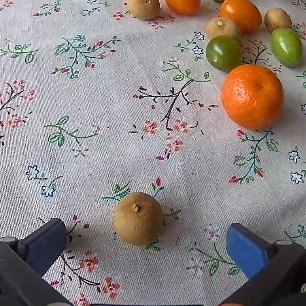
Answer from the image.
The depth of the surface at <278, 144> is 18.6 centimetres.
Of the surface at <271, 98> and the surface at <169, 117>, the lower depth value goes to the surface at <271, 98>.
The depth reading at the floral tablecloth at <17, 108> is 18.1 centimetres.
